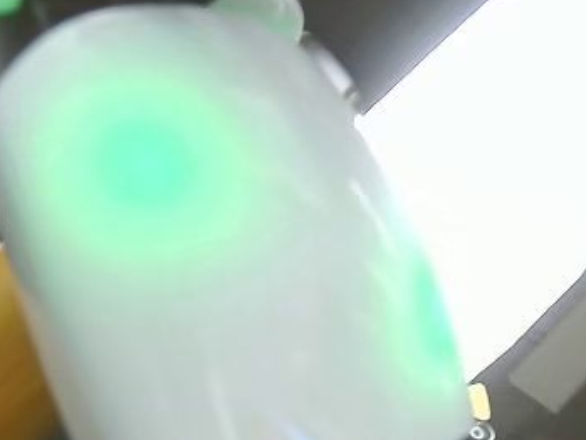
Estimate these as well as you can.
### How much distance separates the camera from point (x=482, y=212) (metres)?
Point (x=482, y=212) sits about 0.563 metres away.

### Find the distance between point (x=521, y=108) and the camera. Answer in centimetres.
Roughly 51.2 centimetres from the viewpoint.

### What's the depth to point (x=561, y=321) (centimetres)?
Its depth is about 182.6 centimetres.

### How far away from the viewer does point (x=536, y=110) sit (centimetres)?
Maybe 52.4 centimetres.

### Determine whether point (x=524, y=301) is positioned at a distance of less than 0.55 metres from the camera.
nope

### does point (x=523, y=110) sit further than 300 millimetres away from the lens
yep

